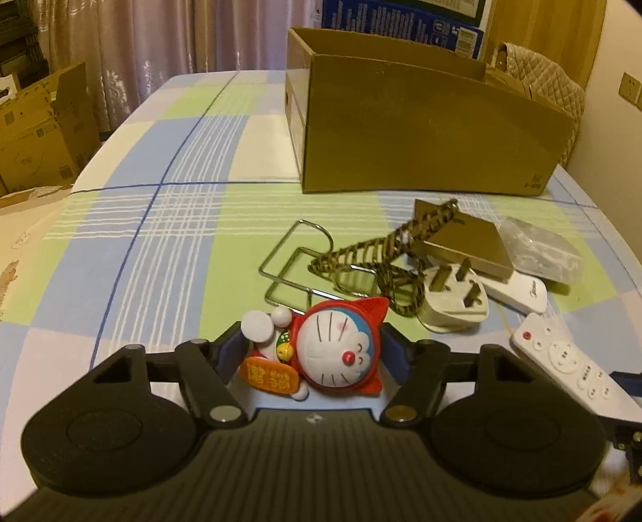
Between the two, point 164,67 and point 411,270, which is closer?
point 411,270

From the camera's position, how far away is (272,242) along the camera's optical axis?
0.230 metres

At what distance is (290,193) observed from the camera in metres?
0.274

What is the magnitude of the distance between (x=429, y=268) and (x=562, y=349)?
12.5 centimetres

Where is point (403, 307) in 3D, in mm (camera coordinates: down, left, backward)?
(34, -59, -190)

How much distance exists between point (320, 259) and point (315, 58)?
0.146m

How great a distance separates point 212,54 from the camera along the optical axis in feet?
3.644

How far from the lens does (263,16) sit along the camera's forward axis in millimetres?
1033

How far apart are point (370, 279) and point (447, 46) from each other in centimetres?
44.7

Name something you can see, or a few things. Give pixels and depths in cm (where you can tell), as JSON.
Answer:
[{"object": "open cardboard box", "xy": [417, 125], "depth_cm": 23.2}, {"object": "white plug", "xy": [455, 295], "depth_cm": 18.2}, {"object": "padded chair", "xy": [549, 79]}, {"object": "clear plastic case", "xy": [541, 253]}, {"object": "brown flat box", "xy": [461, 245], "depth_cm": 20.9}, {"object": "wire stand", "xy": [297, 267]}]

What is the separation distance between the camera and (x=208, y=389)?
70mm

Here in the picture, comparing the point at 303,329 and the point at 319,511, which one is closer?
the point at 319,511

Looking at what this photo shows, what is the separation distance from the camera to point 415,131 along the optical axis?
0.237 meters

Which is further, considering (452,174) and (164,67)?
(164,67)

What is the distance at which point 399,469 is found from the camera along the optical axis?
43 mm

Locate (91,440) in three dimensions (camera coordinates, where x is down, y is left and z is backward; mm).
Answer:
(39, 47, -40)

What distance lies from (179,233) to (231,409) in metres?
0.198

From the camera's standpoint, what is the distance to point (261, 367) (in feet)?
0.438
